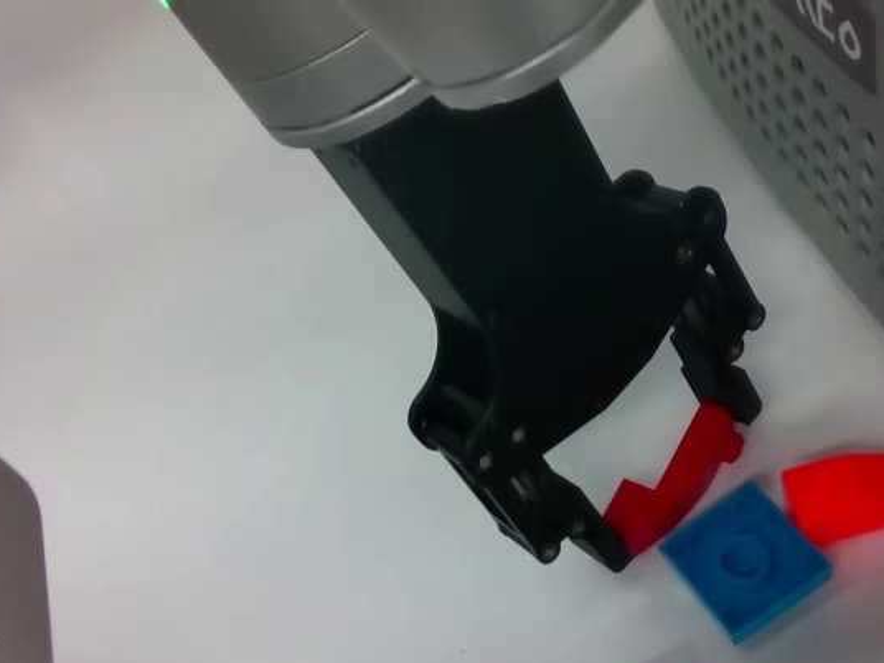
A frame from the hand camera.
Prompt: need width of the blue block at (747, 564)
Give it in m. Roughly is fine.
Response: 0.03 meters

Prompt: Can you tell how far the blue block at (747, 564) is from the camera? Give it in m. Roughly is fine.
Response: 0.26 meters

